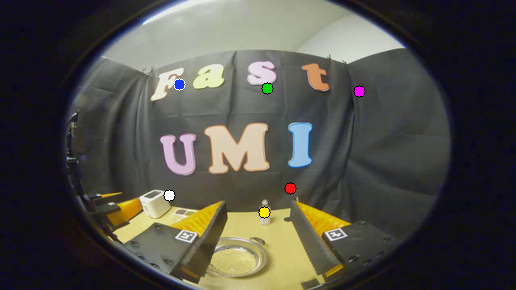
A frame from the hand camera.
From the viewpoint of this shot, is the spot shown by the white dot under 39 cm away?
No.
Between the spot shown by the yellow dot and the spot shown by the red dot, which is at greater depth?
spot shown by the red dot
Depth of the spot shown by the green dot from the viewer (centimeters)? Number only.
75.3
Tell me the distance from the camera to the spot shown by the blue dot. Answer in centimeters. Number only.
68.2
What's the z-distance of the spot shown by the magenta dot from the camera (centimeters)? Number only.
64.8
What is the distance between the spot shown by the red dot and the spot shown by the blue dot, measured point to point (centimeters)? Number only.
114.4
